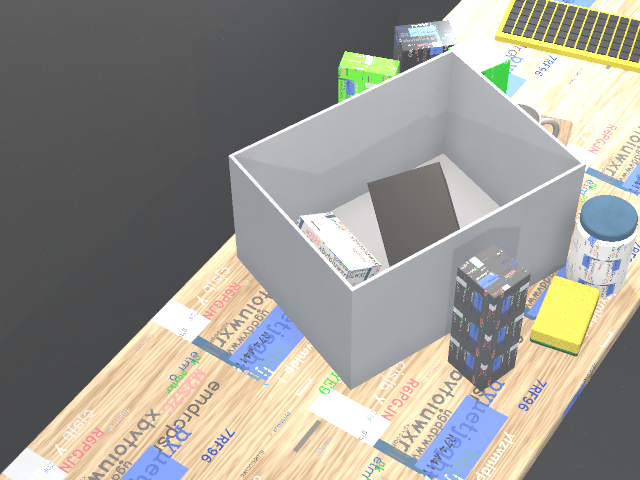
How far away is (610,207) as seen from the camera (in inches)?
74.35

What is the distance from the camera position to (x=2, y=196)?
6.381 ft

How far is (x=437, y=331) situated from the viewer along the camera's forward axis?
189.0 centimetres

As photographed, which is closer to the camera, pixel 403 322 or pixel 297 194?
pixel 403 322

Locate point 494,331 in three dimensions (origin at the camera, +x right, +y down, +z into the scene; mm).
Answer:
(232, 122, 1753)

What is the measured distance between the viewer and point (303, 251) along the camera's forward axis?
5.800 ft

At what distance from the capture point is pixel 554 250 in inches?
76.49

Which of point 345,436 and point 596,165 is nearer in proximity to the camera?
point 345,436

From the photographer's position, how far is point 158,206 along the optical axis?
2343 mm

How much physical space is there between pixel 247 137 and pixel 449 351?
80.9 centimetres

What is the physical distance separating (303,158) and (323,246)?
0.14 m

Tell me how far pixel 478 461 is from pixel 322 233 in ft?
1.31

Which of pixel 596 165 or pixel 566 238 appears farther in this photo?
pixel 596 165

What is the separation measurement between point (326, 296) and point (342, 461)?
0.22 metres

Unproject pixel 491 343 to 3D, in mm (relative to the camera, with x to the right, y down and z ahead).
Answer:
(231, 139, 1770)

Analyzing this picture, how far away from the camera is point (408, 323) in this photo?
1.82 metres

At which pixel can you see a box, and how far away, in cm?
(413, 210), 189.9 cm

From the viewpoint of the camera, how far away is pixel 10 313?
2095 mm
